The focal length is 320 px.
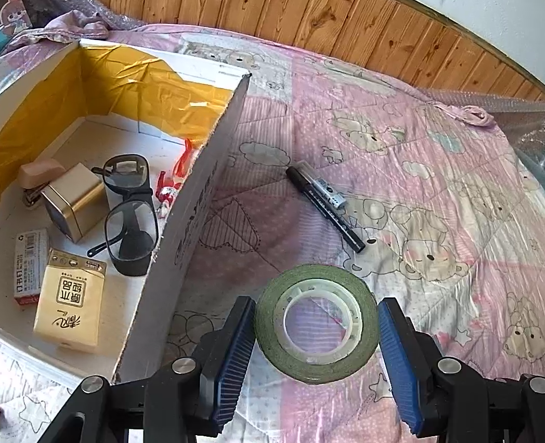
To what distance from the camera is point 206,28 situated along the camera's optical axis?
2.016 feet

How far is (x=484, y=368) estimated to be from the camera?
0.282 metres

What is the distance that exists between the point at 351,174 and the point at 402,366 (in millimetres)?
377

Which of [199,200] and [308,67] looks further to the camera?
[308,67]

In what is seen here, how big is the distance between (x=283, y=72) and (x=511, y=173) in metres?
0.599

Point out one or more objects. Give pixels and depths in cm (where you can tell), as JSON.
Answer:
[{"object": "tissue pack", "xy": [69, 307], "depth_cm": 20.4}, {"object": "white cardboard box", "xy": [192, 229]}, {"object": "gold tin", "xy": [75, 200], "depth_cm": 24.6}, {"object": "pink bear-print quilt", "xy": [420, 182], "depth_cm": 47.3}, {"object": "green tape roll", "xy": [316, 286], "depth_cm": 12.8}, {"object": "black marker", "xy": [324, 208], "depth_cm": 36.7}]

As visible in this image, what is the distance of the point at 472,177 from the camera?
0.547m

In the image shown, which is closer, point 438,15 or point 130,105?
point 130,105

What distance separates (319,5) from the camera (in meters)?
0.579

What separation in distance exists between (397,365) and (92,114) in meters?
0.440

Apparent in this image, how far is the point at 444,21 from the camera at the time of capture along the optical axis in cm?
56.7

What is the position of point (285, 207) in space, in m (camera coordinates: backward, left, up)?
(-0.366, -0.015, 0.016)

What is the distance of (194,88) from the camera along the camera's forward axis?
1.075 feet

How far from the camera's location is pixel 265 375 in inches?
9.55

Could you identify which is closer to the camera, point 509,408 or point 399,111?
point 509,408

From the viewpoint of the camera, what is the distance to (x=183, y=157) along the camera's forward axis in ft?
1.192

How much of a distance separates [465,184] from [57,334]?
639 millimetres

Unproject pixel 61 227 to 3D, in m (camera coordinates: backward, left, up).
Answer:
(-0.263, 0.207, -0.006)
